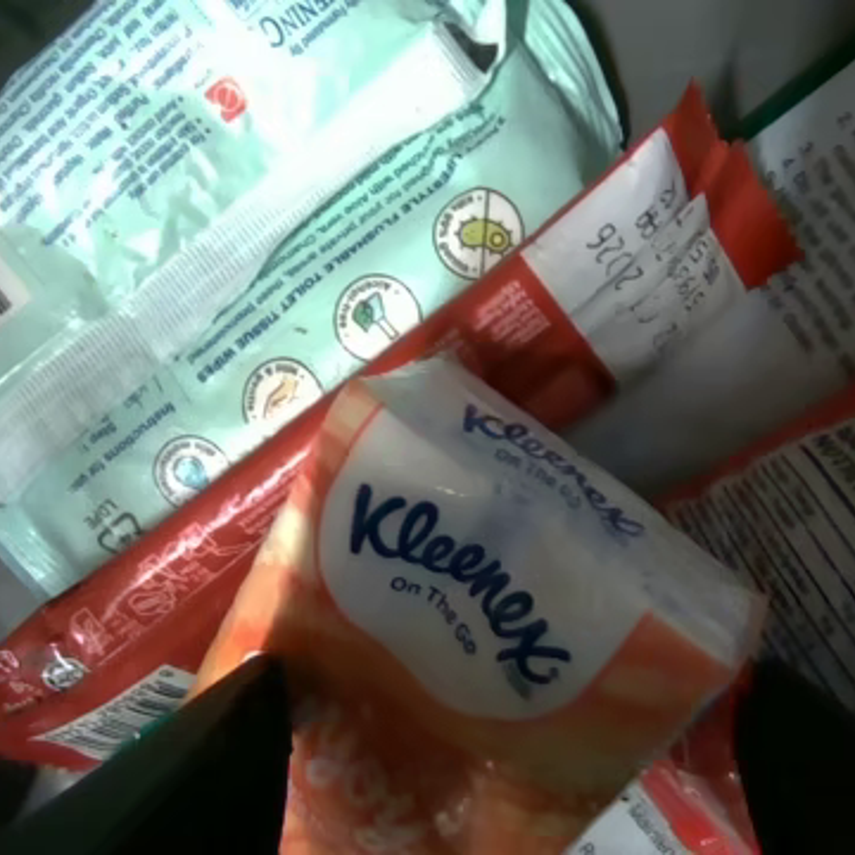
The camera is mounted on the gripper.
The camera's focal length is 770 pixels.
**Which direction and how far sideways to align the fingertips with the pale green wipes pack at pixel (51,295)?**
67 mm left

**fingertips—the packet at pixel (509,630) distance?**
18 mm

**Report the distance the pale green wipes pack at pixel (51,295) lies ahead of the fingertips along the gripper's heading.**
41 mm

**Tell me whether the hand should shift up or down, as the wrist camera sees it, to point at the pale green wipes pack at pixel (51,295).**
Up

